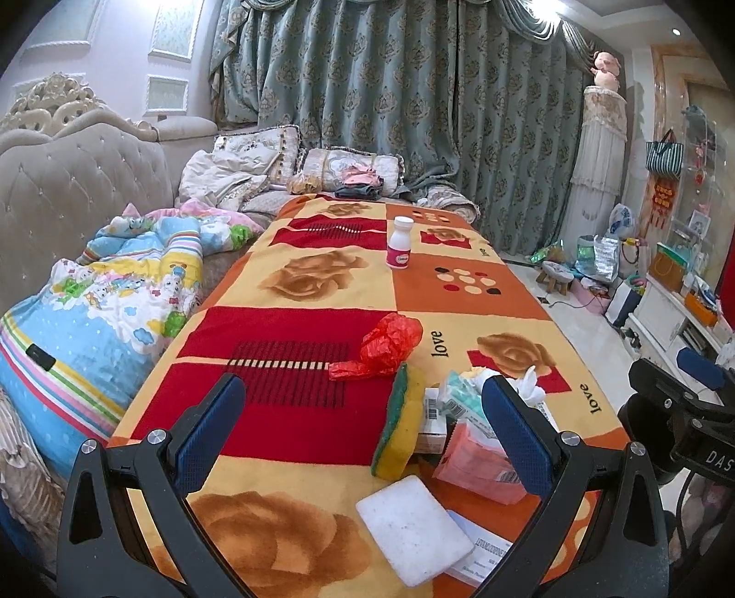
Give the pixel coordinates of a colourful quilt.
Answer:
(115,294)

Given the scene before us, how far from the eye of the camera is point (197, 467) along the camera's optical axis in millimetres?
64

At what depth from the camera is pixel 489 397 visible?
0.338ft

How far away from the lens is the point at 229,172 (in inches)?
59.07

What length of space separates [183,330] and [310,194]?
32.86 inches

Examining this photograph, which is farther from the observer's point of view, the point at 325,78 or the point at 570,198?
the point at 570,198

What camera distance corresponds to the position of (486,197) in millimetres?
2035

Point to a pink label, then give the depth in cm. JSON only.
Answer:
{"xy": [397, 258], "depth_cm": 59.7}

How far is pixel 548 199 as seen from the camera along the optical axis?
1.993 m

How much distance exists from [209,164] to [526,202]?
2.443 m

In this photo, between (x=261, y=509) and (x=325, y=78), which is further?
(x=325, y=78)

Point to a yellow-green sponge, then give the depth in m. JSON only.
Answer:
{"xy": [400, 423], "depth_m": 0.213}

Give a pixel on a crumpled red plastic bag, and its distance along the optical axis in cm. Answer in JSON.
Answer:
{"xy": [386, 345], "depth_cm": 32.8}

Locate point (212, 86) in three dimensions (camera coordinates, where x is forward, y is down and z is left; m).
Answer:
(1.562, -1.747, 1.239)

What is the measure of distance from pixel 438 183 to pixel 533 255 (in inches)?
43.29

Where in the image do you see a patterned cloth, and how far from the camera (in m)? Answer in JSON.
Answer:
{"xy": [322, 276], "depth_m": 0.541}

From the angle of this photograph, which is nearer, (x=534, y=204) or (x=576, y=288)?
(x=576, y=288)

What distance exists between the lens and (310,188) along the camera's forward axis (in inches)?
58.31

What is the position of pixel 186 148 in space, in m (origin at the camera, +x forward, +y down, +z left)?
(1.371, -0.983, 1.148)

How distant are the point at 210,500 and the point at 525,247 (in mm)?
2729

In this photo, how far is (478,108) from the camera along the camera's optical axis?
1644 millimetres

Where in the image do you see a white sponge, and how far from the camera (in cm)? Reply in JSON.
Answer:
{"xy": [414, 529], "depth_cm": 15.3}

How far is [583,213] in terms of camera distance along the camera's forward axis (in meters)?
1.773
